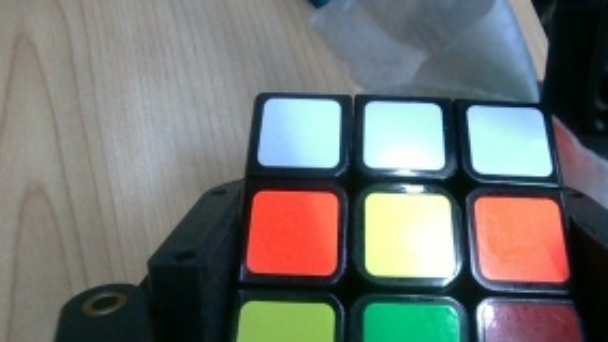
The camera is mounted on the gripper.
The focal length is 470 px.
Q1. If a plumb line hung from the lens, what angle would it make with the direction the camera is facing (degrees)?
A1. 44°

